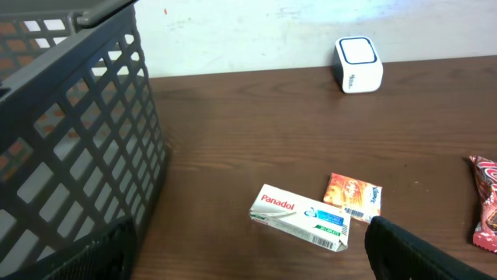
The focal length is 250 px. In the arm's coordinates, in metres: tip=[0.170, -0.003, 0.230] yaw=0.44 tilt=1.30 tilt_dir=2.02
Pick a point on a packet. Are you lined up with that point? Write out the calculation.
Packet: at (485, 166)
Going straight down, the gripper lands: below the picture
Error right in the picture: about 0.337 m
Error up in the picture: about 0.200 m
Picture right, in the arm's axes = (cos(yaw), sin(yaw)) = (cos(0.44), sin(0.44)) = (0.905, 0.426)
Picture up, in the arm's axes = (-sin(yaw), cos(yaw)) = (-0.426, 0.905)
Move = error right * picture right + error up * picture up = 0.337 * (0.905, 0.426) + 0.200 * (-0.426, 0.905) = (0.220, 0.325) m
Target = tip + move = (0.170, -0.003) + (0.220, 0.325) = (0.390, 0.322) m
Distance to move = sqrt(0.220^2 + 0.325^2) = 0.392 m
Lined up (within 0.02 m)? 0.392 >= 0.02, so no
